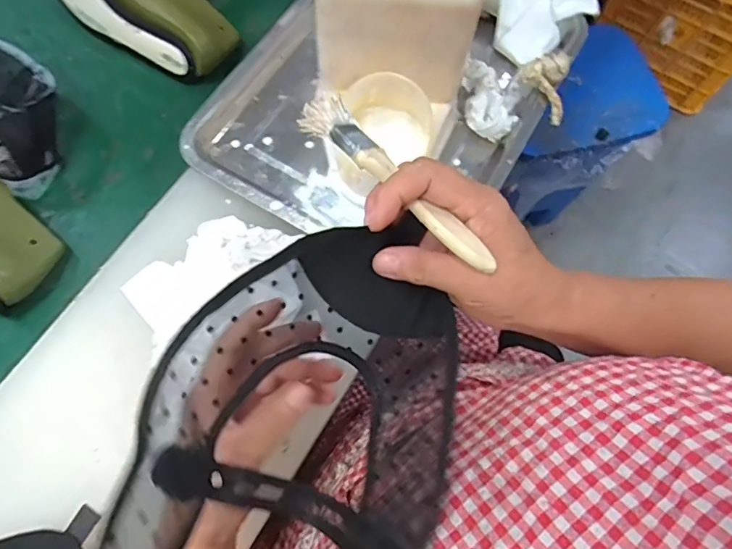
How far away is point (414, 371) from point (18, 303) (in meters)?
0.414

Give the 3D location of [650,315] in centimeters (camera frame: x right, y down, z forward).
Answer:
(18.2, 2.6, 32.0)

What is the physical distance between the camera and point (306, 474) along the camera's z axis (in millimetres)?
479

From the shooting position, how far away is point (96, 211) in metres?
0.537

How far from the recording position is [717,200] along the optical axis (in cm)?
156.6

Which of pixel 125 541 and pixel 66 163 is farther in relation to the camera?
pixel 66 163

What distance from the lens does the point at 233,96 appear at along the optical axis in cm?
52.1

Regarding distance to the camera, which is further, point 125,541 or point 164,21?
point 164,21

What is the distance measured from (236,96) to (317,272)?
322 mm

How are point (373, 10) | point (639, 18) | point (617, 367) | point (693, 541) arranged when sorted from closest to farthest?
point (693, 541)
point (617, 367)
point (373, 10)
point (639, 18)

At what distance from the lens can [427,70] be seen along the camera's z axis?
434 mm

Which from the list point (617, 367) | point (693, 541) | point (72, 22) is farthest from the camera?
point (72, 22)

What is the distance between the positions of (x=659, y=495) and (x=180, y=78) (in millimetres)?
606

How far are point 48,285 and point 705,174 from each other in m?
1.729

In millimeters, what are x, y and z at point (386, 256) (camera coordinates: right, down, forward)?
(12, -11, 294)

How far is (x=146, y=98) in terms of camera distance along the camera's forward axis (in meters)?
0.590

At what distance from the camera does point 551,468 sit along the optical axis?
0.797ft

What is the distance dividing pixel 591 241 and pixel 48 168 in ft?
4.146

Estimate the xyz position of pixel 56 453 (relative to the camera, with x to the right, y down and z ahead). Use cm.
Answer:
(-24.6, 14.2, 39.9)

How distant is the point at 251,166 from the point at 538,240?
1088 millimetres

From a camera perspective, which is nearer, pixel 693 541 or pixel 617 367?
pixel 693 541

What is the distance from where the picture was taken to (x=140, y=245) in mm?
465

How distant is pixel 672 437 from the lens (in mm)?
227
